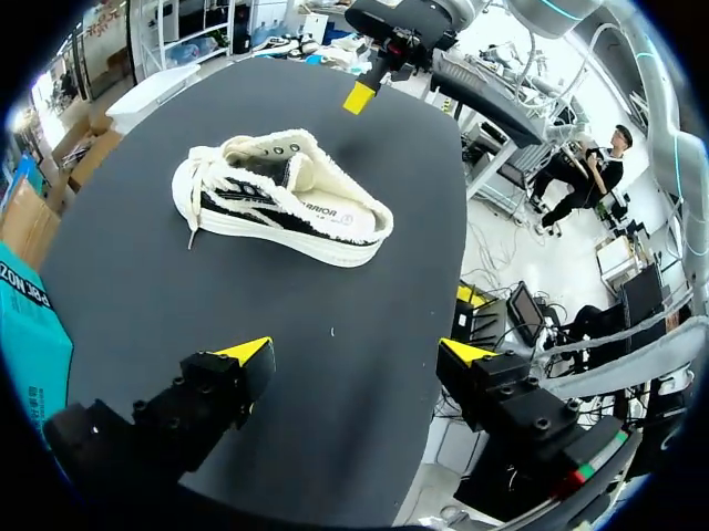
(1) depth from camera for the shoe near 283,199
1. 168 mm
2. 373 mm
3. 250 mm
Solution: 1.
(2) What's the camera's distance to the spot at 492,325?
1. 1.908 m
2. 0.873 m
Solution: 2.
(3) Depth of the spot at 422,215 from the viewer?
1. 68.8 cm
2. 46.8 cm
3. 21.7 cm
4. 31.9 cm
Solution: 4.
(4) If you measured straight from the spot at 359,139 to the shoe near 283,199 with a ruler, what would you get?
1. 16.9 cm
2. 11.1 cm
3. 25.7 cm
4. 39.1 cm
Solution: 3.
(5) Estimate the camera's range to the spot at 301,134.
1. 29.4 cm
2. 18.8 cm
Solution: 2.
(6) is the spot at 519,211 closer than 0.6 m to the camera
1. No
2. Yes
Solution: 1.
